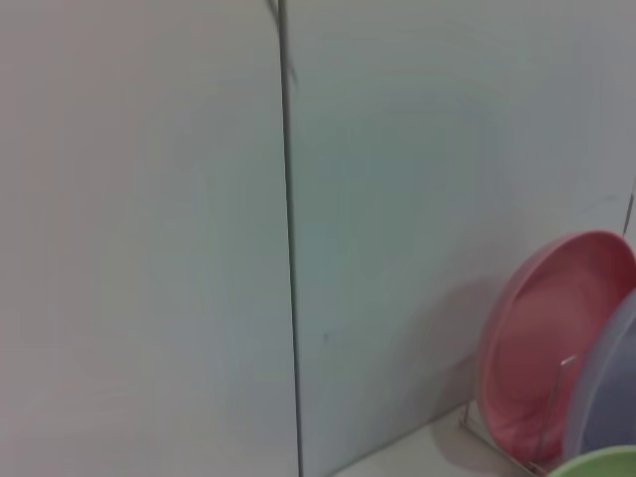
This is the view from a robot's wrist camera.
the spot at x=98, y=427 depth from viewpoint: 36.0 cm
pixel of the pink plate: x=547, y=348
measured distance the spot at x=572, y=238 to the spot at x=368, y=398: 20.0 cm
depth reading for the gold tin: Not found
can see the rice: 0
